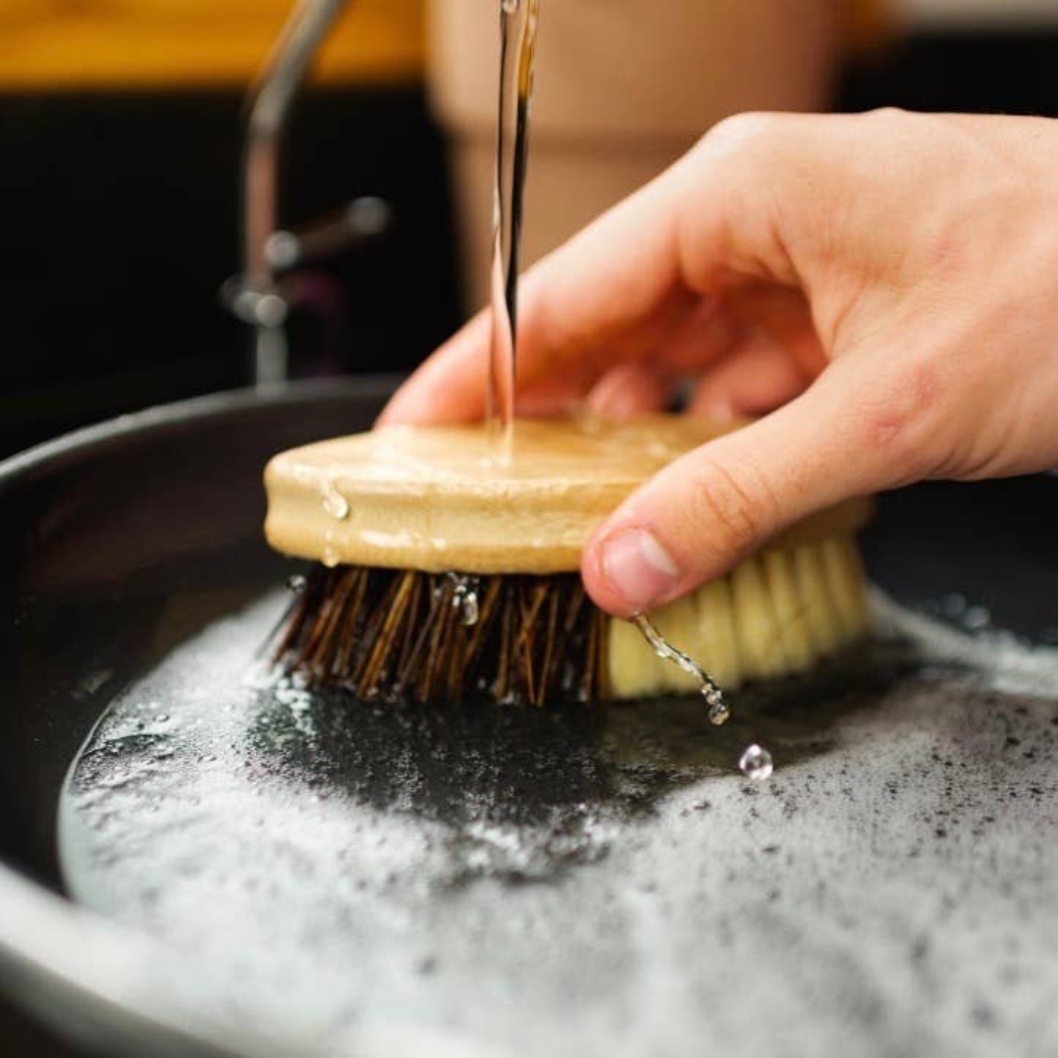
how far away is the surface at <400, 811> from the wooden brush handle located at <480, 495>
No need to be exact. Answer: 6 cm.
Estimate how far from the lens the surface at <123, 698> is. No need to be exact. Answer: 39 cm.
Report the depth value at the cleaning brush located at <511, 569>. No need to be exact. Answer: 39 cm.
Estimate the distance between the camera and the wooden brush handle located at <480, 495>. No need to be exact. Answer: 38 cm.
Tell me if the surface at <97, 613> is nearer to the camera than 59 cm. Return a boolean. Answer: True
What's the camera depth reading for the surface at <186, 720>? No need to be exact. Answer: 39 cm.
